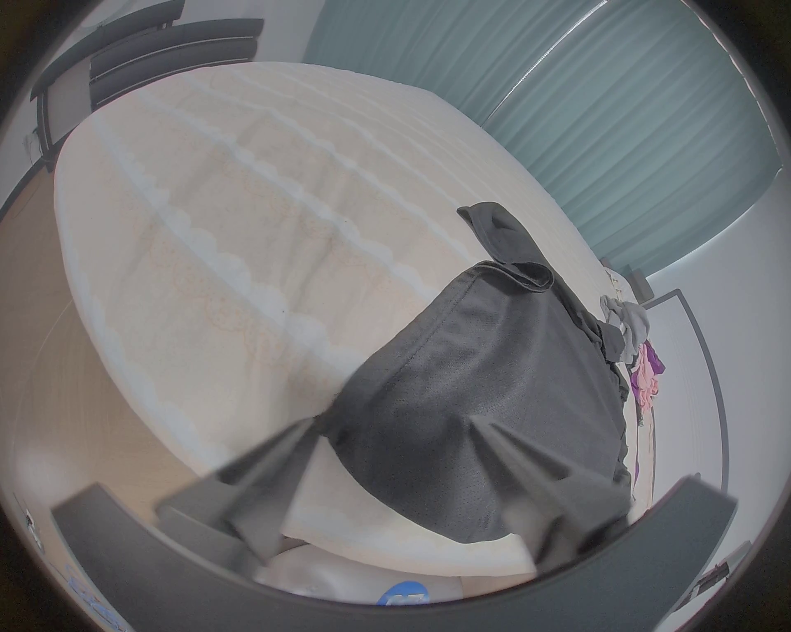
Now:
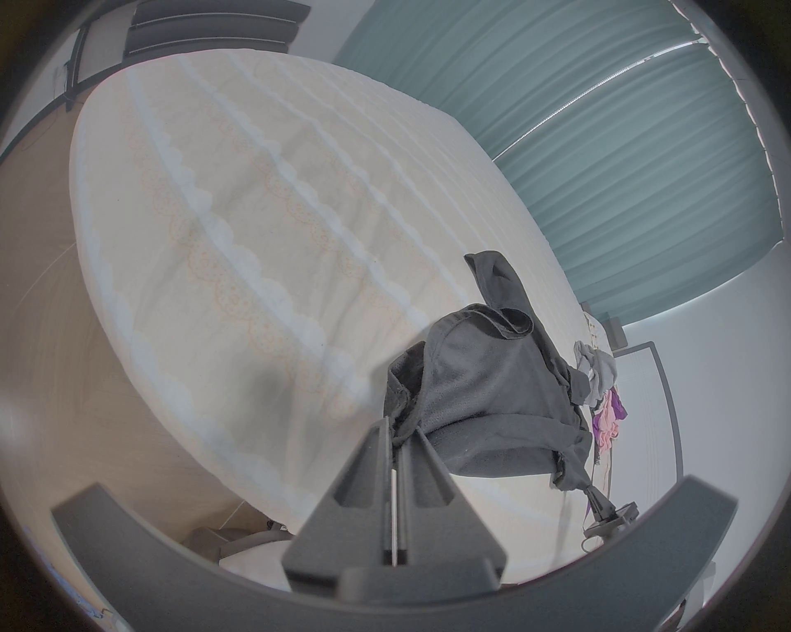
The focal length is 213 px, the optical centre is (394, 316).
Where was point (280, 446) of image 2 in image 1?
[244, 431]
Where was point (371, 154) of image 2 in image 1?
[336, 127]
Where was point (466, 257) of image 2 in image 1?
[459, 210]
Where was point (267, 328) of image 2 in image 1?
[223, 302]
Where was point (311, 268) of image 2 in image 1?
[270, 236]
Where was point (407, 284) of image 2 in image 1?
[388, 240]
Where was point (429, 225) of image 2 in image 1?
[410, 183]
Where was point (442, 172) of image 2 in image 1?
[420, 135]
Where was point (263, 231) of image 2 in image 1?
[219, 210]
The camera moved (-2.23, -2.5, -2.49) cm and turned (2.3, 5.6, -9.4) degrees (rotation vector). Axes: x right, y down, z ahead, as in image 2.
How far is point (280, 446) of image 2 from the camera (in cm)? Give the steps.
Same point in image 1: (244, 431)
Lens distortion: too large to triangulate
Depth ≈ 9.1 cm
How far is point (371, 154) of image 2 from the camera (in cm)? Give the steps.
Same point in image 1: (336, 127)
Lens distortion: too large to triangulate
Depth ≈ 22.2 cm
